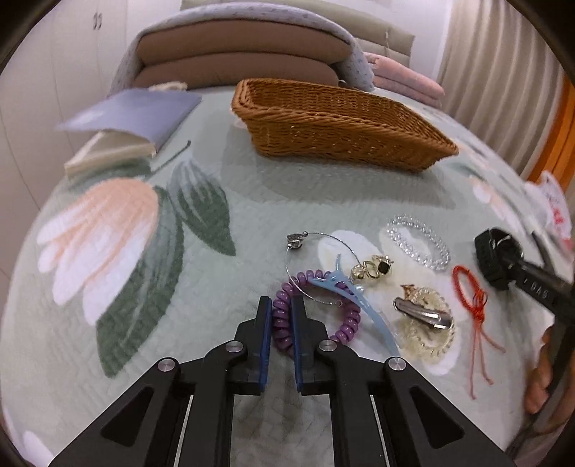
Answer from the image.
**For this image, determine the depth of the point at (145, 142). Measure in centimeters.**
21.8

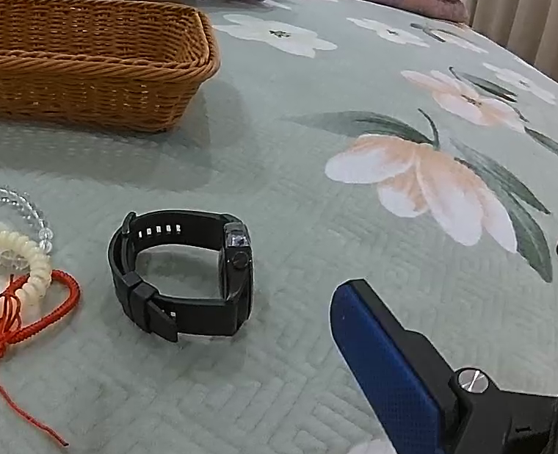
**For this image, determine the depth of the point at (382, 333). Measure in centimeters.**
9.6

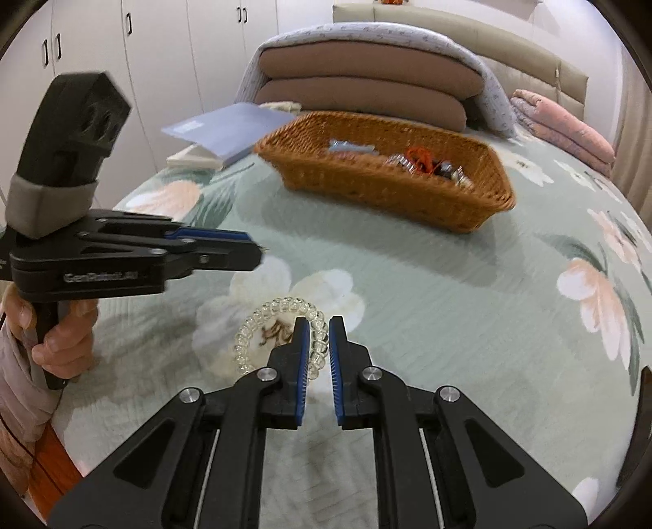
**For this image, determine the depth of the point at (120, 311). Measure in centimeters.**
18.6

